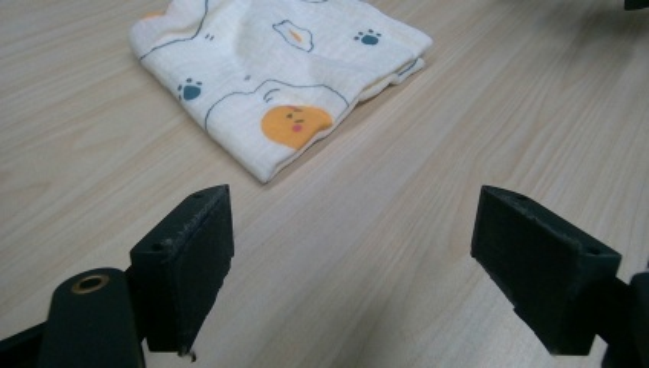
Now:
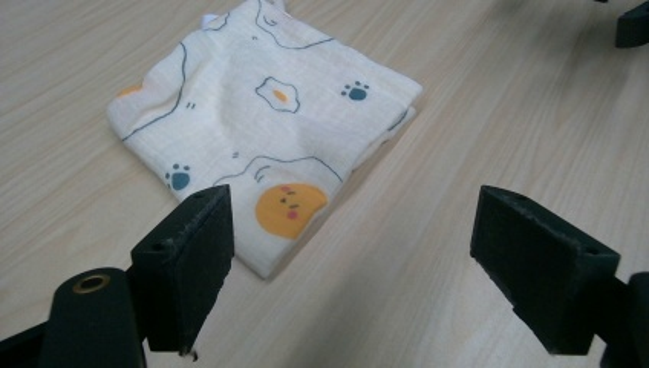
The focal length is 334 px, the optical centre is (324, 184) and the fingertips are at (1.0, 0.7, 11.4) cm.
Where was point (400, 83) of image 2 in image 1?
[411, 34]
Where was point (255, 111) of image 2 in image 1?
[271, 42]
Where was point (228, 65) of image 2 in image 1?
[249, 7]
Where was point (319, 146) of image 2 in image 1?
[328, 75]
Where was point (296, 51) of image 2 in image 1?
[314, 4]
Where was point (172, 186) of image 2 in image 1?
[183, 97]
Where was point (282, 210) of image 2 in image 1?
[287, 124]
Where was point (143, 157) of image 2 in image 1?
[158, 73]
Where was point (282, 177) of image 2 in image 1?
[290, 99]
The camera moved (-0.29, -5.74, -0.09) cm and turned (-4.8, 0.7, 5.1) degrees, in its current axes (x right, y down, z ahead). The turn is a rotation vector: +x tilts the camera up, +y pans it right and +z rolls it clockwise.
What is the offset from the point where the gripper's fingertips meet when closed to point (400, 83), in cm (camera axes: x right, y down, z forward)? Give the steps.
Same point in image 1: (411, 34)
Lens distortion: small
With the camera's turn undone = (411, 34) rotated by (4.8, -0.7, -5.1) degrees = (395, -8)
Disparity in y = -8 - 83 = -91 px
Pixels from centre = -8 - 184 = -192 px
Depth = (focal length * move down - pixels from centre * move ahead) / disparity = (334 * (-5.74) - (-192) * (-0.09)) / (-91) = (-1917.16 - 17.28) / (-91) = -1934.44 / (-91) = 21.3 cm
Right of the camera = (x - centre x) * depth / focal length = (400 - 324) * 21.3 / 334 = 4.8 cm
Down from the camera = (y - centre y) * depth / focal length = (83 - 184) * 21.3 / 334 = -6.4 cm
From the fingertips = (right, down, depth) - fingertips = (4.8, -6.4, 21.3) - (1.0, 0.7, 11.4) = (3.8, -7.1, 9.9) cm
Between the fingers? no
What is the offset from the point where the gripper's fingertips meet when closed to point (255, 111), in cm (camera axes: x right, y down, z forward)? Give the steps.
Same point in image 1: (271, 42)
Lens distortion: small
With the camera's turn undone = (271, 42) rotated by (4.8, -0.7, -5.1) degrees = (250, 13)
Disparity in y = 13 - 111 = -98 px
Pixels from centre = 13 - 184 = -171 px
Depth = (focal length * move down - pixels from centre * move ahead) / disparity = (334 * (-5.74) - (-171) * (-0.09)) / (-98) = (-1917.16 - 15.39) / (-98) = -1932.55 / (-98) = 19.7 cm
Right of the camera = (x - centre x) * depth / focal length = (255 - 324) * 19.7 / 334 = -4.1 cm
Down from the camera = (y - centre y) * depth / focal length = (111 - 184) * 19.7 / 334 = -4.3 cm
From the fingertips = (right, down, depth) - fingertips = (-4.1, -4.3, 19.7) - (1.0, 0.7, 11.4) = (-5.1, -5.0, 8.3) cm
Between the fingers? no
